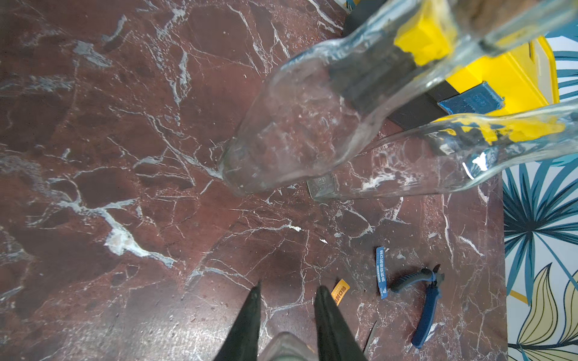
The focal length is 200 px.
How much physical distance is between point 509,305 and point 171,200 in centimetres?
90.0

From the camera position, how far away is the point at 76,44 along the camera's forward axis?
20.4 cm

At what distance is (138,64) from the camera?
22.7 cm

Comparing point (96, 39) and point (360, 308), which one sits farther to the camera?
point (360, 308)

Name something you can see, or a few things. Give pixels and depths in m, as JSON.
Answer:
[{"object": "blue strip", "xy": [381, 271], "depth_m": 0.357}]

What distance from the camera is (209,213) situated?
0.243 metres

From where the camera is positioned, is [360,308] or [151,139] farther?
[360,308]

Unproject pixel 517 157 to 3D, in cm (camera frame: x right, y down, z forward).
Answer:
(14.2, -1.3, 12.5)

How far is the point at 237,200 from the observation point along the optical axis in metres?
0.258

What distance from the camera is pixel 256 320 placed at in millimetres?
75

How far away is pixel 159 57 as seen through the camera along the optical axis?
237 millimetres

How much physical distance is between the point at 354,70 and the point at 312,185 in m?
0.247

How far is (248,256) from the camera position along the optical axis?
25.7 cm

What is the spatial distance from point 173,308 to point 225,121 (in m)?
0.209

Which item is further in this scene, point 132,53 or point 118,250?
point 132,53

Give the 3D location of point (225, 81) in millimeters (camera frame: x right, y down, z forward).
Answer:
(-84, -123, 270)

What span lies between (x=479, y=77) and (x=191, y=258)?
412 millimetres

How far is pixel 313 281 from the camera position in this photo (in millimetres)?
296
